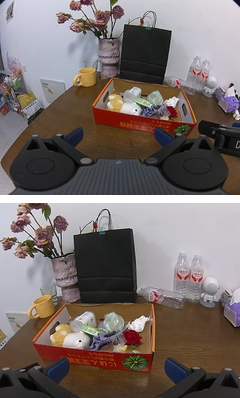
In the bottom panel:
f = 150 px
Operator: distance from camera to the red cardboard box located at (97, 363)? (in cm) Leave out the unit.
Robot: 33.1
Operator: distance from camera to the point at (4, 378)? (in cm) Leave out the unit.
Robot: 5.5
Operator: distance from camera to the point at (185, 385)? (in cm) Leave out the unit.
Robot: 5.9
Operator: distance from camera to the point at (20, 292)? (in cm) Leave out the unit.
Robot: 94.0
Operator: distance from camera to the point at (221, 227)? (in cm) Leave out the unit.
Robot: 48.2
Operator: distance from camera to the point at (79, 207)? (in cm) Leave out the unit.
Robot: 59.6
